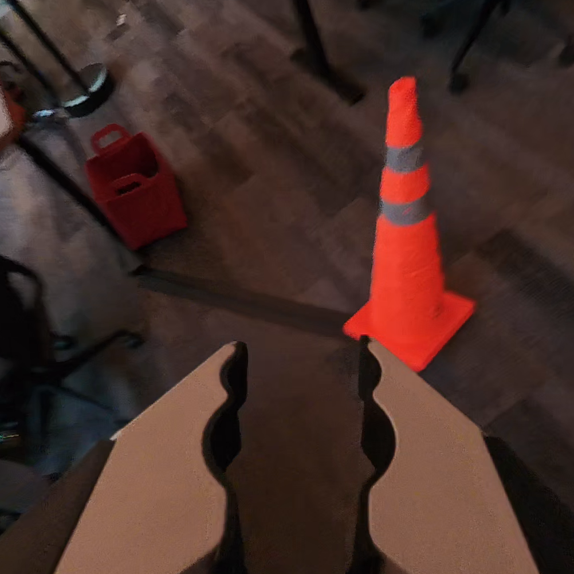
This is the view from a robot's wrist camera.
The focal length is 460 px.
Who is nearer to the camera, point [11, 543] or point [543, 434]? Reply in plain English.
Going with point [11, 543].
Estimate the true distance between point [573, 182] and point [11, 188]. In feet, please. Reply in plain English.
Close to 10.0 feet.
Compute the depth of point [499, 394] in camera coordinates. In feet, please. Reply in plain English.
About 4.1 feet from the camera.
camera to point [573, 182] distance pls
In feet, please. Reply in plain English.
It's 5.1 feet away.
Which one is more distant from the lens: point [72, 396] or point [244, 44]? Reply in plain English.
Point [244, 44] is more distant.
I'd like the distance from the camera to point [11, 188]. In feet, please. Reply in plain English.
About 10.2 feet from the camera.
